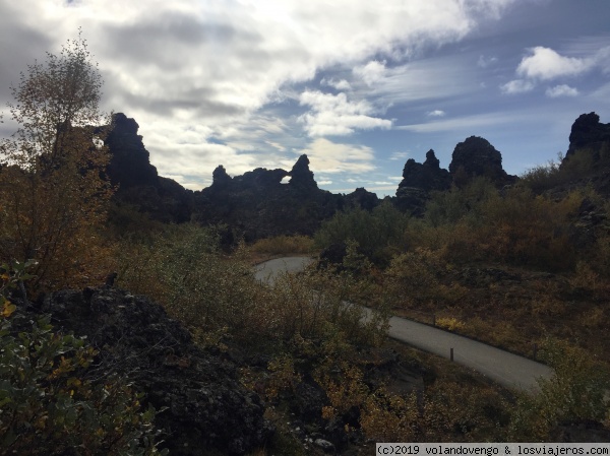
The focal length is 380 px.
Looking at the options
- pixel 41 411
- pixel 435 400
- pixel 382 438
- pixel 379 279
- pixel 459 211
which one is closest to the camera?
pixel 41 411

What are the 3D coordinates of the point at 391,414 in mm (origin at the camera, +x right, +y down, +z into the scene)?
(1921, 4134, 8320)

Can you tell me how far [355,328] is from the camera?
13703 mm

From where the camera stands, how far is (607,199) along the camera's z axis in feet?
95.1

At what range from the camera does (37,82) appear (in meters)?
10.8

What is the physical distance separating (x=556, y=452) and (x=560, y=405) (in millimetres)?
1585

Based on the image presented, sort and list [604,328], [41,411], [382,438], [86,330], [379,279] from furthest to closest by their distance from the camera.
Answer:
[379,279] → [604,328] → [382,438] → [86,330] → [41,411]

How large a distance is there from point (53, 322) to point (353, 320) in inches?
383

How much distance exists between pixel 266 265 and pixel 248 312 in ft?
66.2

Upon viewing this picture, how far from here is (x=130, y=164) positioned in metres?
51.9

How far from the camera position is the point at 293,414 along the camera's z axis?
27.9ft

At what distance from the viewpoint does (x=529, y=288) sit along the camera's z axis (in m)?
20.7

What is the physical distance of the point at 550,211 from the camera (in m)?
25.9

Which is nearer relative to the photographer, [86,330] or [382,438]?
[86,330]

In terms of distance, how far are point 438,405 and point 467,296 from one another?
13.0 meters

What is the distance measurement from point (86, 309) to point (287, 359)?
523cm

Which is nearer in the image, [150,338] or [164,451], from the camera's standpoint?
[164,451]

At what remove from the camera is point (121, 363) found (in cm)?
422

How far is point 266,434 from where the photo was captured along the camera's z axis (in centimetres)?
652

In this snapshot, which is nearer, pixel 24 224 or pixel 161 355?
pixel 161 355

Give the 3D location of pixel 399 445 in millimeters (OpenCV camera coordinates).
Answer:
(1873, 4334, 7500)

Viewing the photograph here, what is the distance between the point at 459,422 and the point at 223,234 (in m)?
38.6

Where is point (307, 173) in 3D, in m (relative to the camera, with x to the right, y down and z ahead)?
(0.51, -11.04, 75.69)
